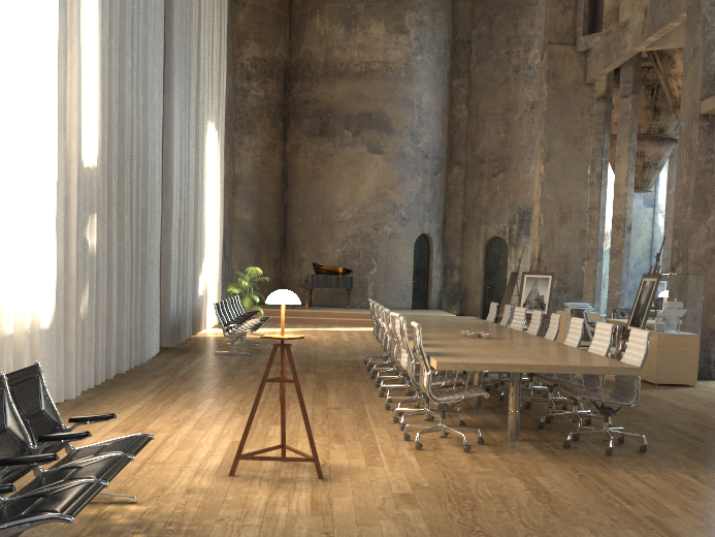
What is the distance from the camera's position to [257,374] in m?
12.2

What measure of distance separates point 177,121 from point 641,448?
1021 centimetres

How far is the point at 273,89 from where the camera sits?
2753cm

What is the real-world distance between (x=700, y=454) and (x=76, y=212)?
241 inches

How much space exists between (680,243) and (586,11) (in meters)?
8.23

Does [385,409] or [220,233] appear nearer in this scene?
[385,409]

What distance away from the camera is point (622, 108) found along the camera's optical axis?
19496 mm

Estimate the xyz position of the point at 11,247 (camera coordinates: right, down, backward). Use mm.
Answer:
(-2676, -156, -7114)

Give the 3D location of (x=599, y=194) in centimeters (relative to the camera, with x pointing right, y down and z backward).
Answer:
(563, -169, -2122)

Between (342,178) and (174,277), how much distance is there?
1203 centimetres

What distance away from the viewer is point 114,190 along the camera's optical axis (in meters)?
10.5

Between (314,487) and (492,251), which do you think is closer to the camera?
(314,487)

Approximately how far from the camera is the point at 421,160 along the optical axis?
88.8 ft

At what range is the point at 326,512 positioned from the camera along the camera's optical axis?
5.26 metres

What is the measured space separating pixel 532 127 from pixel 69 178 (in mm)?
19920

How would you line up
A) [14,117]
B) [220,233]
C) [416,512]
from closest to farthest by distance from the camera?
[416,512], [14,117], [220,233]

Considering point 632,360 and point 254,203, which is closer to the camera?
point 632,360

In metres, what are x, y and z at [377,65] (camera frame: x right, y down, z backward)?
(0.57, -5.74, -26.54)

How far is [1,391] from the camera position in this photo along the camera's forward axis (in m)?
4.65

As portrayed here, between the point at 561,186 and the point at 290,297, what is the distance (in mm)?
14984

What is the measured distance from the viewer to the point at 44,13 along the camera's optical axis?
26.5 feet

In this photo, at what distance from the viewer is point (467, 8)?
28.6 meters

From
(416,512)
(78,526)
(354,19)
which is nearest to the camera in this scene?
(78,526)
